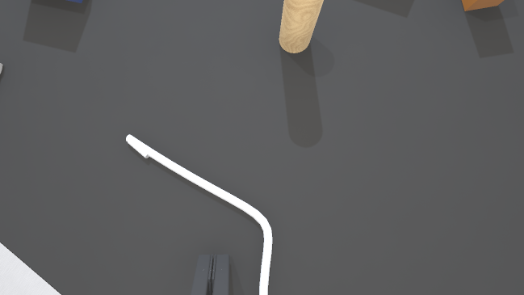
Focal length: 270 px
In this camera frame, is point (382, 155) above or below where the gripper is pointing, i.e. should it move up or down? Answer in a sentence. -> In image space, the end effector points at point (382, 155) after moving up.
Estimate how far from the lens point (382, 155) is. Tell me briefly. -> Judging by eye, point (382, 155) is 0.185m from the camera.
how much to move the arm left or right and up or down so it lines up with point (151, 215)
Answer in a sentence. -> The planar move that aligns the end effector with point (151, 215) is 0.047m left and 0.027m up.
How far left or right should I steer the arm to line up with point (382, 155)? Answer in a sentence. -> To be in line with point (382, 155), the fingertips should slide 0.116m right.
